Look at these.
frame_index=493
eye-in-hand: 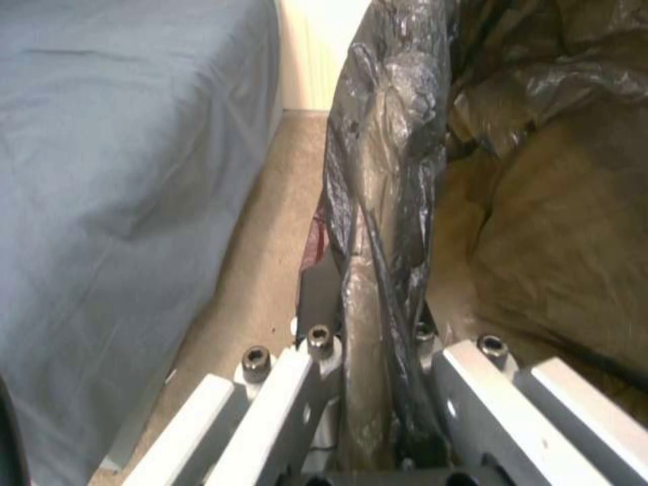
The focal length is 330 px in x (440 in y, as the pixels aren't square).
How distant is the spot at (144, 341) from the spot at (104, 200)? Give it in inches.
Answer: 5.1 inches.
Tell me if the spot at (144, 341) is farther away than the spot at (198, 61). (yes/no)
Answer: No.
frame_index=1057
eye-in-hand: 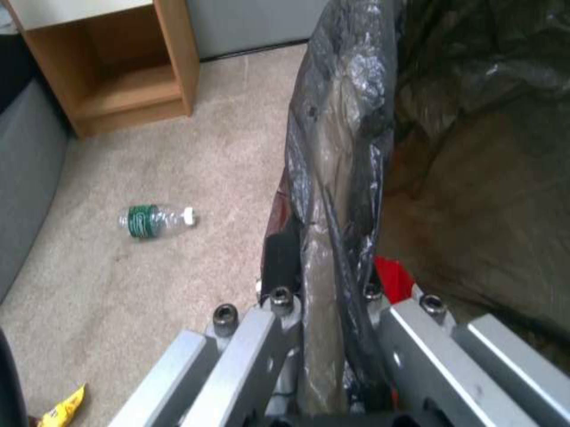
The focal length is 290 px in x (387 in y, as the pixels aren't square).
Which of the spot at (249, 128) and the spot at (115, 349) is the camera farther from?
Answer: The spot at (249, 128).
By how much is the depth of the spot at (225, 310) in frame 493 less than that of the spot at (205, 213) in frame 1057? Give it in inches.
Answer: 4.0 inches.
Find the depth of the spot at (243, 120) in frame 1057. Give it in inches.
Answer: 37.3 inches.
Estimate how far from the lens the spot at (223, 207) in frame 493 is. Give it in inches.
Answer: 21.7 inches.
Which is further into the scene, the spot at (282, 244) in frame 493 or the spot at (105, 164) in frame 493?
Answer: The spot at (282, 244) in frame 493.
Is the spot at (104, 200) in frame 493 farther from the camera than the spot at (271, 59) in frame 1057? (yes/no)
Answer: No.
